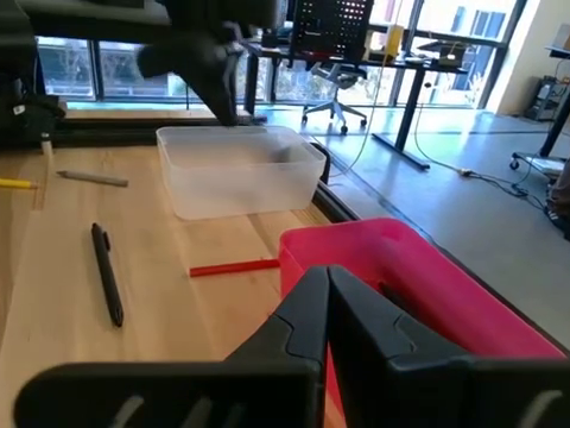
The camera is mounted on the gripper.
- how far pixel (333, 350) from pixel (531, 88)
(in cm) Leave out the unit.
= 564.6
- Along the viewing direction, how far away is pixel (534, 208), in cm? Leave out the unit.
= 262.4
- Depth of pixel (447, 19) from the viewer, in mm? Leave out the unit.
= 3979
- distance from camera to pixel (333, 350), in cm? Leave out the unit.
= 9.1
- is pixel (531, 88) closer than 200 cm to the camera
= nope
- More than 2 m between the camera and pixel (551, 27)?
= yep
